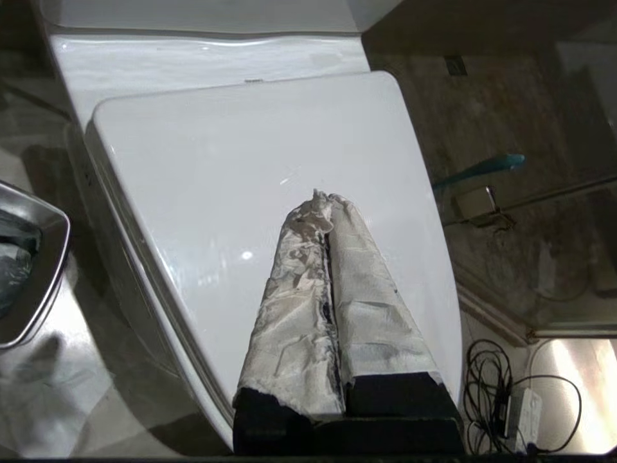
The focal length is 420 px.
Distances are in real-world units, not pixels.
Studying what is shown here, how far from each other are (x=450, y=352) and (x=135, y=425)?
0.57 m

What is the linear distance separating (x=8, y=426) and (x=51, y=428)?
6.6 centimetres

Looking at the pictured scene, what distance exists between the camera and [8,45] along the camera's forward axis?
2.672 feet

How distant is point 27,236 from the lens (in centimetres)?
52.2

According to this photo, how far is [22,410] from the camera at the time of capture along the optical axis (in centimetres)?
66.7

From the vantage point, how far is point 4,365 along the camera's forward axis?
66.5 cm

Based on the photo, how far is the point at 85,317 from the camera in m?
0.76

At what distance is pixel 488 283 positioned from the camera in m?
1.26

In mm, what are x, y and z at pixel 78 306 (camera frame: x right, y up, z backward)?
(-433, -141, -762)

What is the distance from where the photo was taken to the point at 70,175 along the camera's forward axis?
817mm

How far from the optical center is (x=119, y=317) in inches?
31.08

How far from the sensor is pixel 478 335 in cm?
128.1

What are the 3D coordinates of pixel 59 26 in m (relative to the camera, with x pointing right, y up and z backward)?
(-0.256, 0.211, -0.416)

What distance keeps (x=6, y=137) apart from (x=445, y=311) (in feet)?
2.79

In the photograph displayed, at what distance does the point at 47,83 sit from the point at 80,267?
0.40 meters

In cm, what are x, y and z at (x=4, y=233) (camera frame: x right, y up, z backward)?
(-40.6, -0.3, -53.3)
